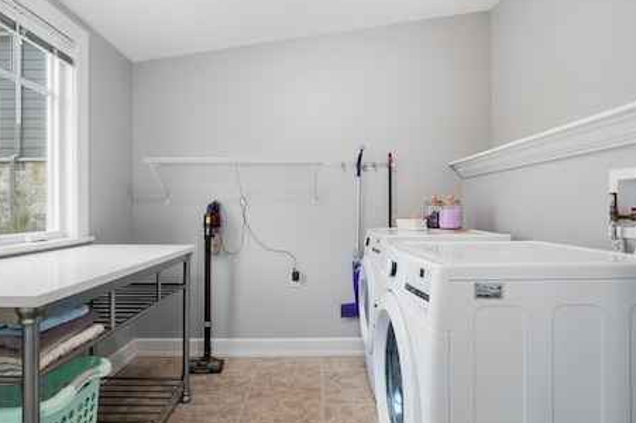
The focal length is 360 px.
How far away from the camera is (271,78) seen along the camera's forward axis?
2603mm

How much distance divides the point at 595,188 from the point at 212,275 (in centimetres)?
230

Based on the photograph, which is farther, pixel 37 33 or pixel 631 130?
pixel 37 33

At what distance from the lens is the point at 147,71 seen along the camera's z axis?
8.58ft

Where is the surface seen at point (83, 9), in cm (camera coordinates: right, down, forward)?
(-130, -113, 196)

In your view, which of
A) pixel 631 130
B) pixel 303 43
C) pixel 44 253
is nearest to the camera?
pixel 631 130

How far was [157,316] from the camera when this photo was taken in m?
2.70

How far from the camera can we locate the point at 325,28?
2.50 m

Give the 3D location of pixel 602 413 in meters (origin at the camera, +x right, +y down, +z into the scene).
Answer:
(0.69, 0.49, 0.91)

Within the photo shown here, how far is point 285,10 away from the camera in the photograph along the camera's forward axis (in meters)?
2.16

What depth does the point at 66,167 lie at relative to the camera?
2114 mm

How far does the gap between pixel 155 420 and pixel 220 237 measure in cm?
118

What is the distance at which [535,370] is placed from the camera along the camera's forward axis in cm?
91

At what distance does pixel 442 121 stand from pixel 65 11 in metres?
2.44

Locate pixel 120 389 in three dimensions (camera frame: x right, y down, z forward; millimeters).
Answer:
(-1155, 1034, 2203)

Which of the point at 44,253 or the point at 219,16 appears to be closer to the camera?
the point at 44,253

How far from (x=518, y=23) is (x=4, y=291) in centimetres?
274

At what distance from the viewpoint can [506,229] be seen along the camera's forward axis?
7.07 feet

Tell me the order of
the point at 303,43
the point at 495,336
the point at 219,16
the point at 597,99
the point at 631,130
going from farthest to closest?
the point at 303,43
the point at 219,16
the point at 597,99
the point at 631,130
the point at 495,336

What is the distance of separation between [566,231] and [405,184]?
1144 millimetres

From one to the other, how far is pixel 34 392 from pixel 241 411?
4.08ft

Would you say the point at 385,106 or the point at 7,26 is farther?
the point at 385,106

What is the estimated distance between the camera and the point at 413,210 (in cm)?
265
